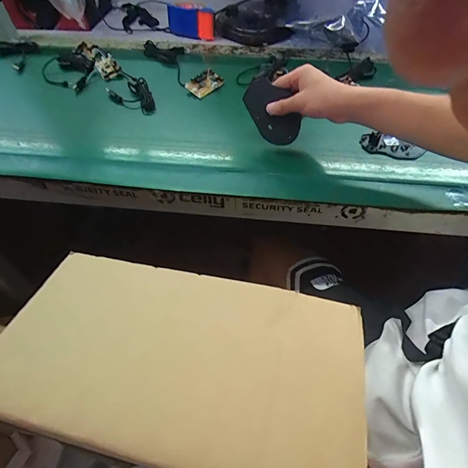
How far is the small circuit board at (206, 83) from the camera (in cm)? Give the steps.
Endpoints: (190, 93), (218, 75)
Real size ≈ 6.9 cm
Size in the image = √((218 − 190)² + (93 − 75)²) = 33 px
Focal length ≈ 320 px
Distance from the camera = focal length × real size / size in the image = 320 × 6.9 / 33 = 66.9 cm
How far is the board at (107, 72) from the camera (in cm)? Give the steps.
Endpoints: (41, 70), (155, 104)
Real size ≈ 25.1 cm
Size in the image = √((155 − 41)² + (104 − 70)²) = 119 px
Distance from the camera = focal length × real size / size in the image = 320 × 25.1 / 119 = 67.5 cm
